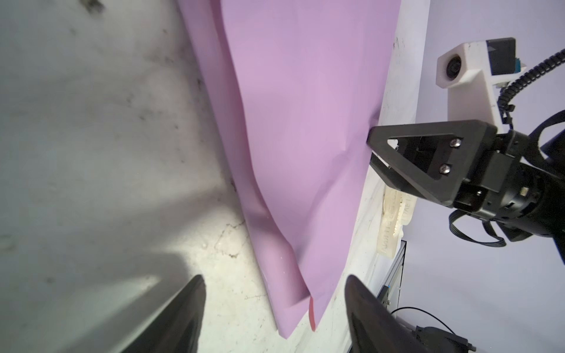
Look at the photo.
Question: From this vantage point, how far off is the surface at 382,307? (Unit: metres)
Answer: 0.074m

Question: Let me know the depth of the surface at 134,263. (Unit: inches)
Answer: 3.2in

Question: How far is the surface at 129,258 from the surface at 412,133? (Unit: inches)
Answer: 7.9in

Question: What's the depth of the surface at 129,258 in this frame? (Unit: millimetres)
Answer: 81mm

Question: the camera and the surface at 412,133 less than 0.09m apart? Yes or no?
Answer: No

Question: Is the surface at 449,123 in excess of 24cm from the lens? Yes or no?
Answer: No

